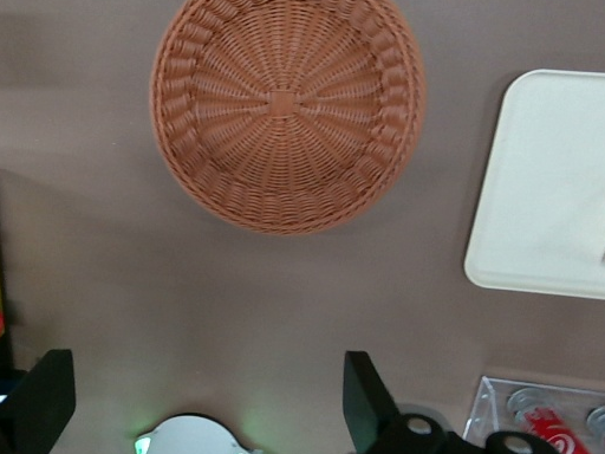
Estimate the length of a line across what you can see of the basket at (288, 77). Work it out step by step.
Physical span: about 29.0 cm
Opposite edges: (151, 94), (424, 94)
Apparent span = 424 - 151 = 273 px
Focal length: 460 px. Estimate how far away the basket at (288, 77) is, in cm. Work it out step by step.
Distance from the camera = focal length * physical span / apparent span = 460 * 29.0 / 273 = 48.9 cm
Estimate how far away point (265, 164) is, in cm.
56.1
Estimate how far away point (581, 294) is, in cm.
57.5
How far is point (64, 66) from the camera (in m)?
0.560
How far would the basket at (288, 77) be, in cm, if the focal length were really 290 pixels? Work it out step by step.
Distance from the camera = focal length * physical span / apparent span = 290 * 29.0 / 273 = 30.8 cm
